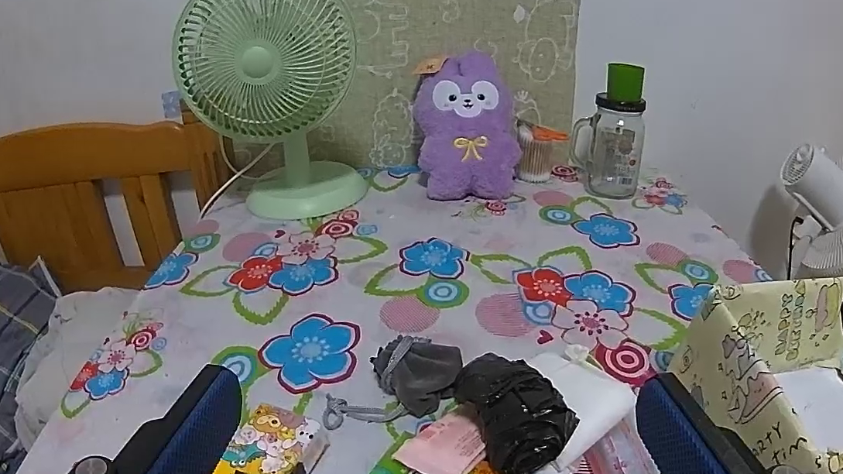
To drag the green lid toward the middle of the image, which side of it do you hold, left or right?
left
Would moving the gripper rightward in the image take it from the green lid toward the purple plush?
no
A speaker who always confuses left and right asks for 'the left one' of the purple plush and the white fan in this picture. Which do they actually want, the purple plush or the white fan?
the white fan
